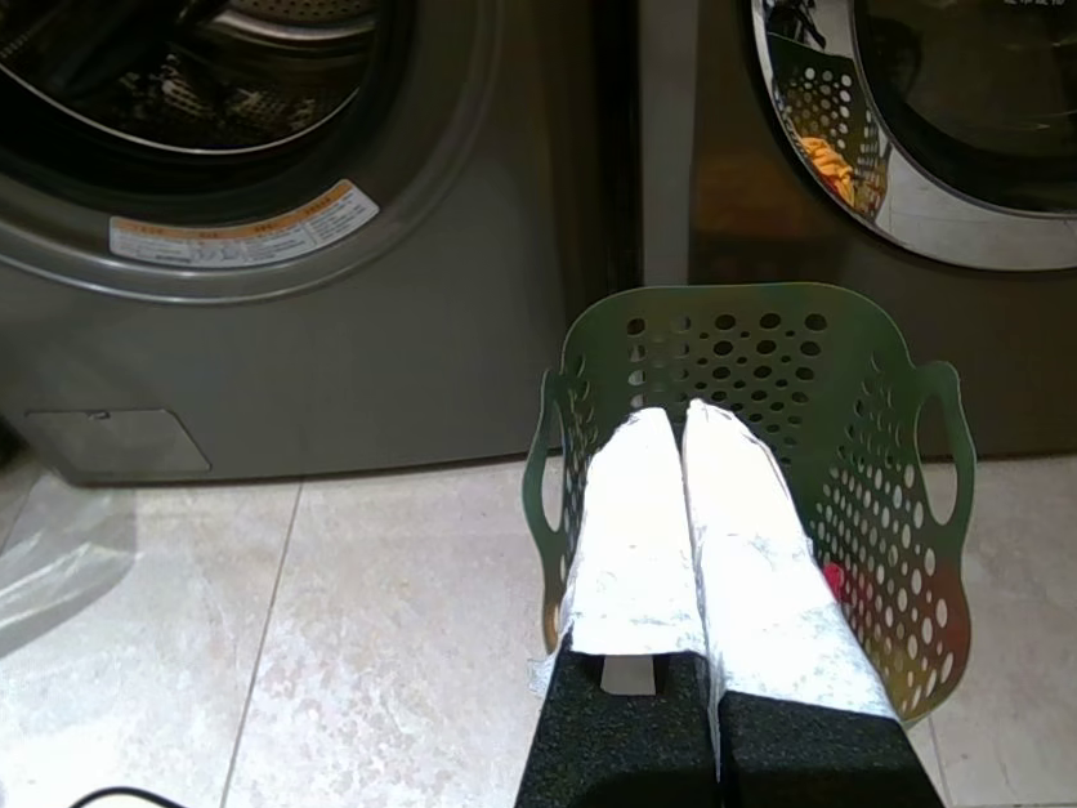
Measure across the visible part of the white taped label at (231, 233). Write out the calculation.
Physical size: about 25.1 cm
Edges: (113, 252), (378, 210)
Size in the image = sqrt((378 - 113)^2 + (252 - 210)^2) = 268 px
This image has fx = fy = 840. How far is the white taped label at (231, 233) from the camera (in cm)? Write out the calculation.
Depth = focal length * physical size / size in the image = 840 * 25.1 / 268 = 78.7 cm
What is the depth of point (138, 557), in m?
0.961
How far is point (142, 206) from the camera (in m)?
0.752
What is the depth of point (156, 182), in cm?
76.4
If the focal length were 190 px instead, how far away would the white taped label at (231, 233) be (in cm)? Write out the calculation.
Depth = focal length * physical size / size in the image = 190 * 25.1 / 268 = 17.8 cm
